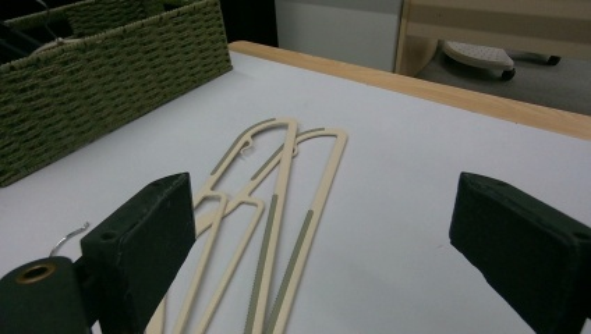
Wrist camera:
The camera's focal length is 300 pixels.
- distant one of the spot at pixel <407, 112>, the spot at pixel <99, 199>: The spot at pixel <407, 112>
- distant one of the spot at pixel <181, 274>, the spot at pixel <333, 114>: The spot at pixel <333, 114>
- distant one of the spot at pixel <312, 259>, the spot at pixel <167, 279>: The spot at pixel <312, 259>
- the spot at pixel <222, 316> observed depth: 22 cm
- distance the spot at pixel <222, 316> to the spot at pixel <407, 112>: 32 cm
